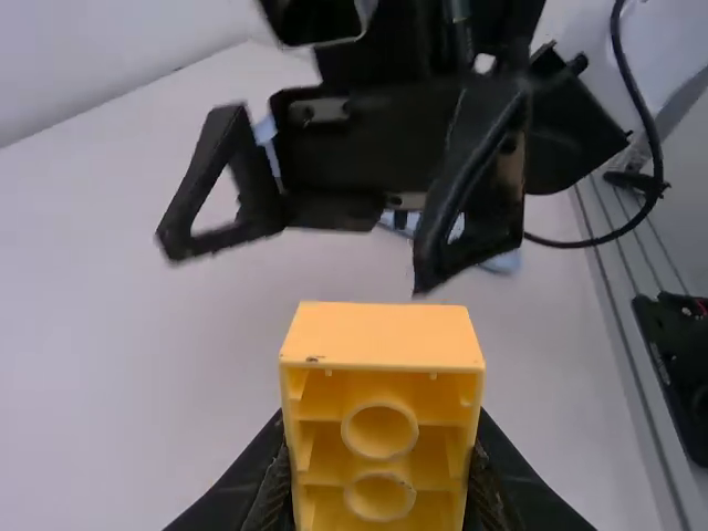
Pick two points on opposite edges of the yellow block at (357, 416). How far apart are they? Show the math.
Actual size ≈ 3.3 cm
Endpoints: (283, 416), (478, 416)
Size in pixels = 478 - 283 = 195 px
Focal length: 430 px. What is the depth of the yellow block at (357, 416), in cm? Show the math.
Depth = focal length · actual size / size in pixels = 430 · 3.3 / 195 = 7.3 cm
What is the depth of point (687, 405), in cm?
38.6
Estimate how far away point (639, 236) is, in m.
0.656
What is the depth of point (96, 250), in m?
0.362
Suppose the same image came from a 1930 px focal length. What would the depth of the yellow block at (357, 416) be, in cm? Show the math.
Depth = focal length · actual size / size in pixels = 1930 · 3.3 / 195 = 32.7 cm
